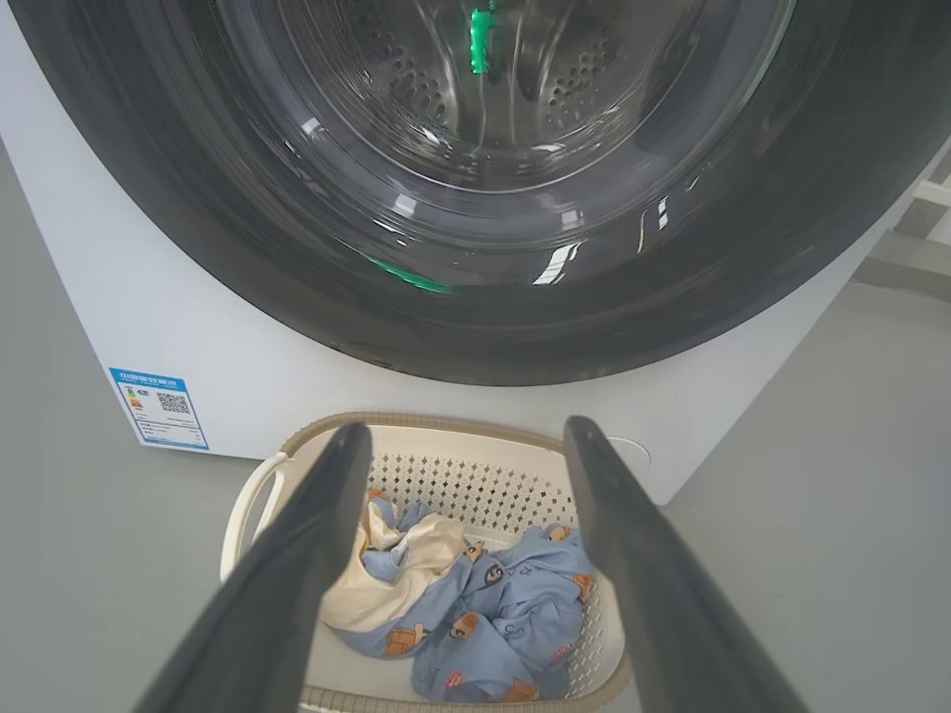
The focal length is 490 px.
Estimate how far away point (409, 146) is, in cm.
32.7
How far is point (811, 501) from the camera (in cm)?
62.4
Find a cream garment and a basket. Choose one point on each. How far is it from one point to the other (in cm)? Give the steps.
Cream garment: at (365, 602), depth ≈ 37.9 cm
Basket: at (483, 471), depth ≈ 47.9 cm
Difference across the image ≈ 12.0 cm
Depth difference = 47.9 - 37.9 = 10.0 cm
Distance = √(difference across the image² + depth difference²) = √(12.0² + 10.0²) = 15.6 cm
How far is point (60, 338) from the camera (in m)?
0.60
